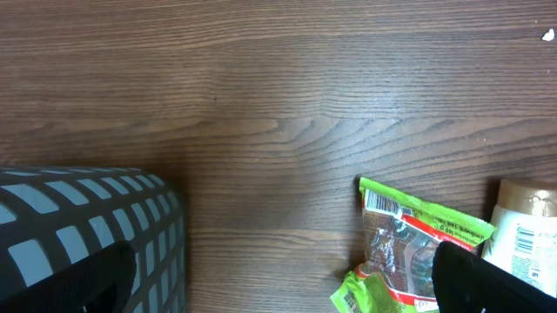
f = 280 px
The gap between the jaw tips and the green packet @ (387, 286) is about 219 mm.
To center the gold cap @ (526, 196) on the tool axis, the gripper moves 232 mm right and 76 mm down.
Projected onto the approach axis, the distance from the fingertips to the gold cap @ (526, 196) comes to 150 mm.
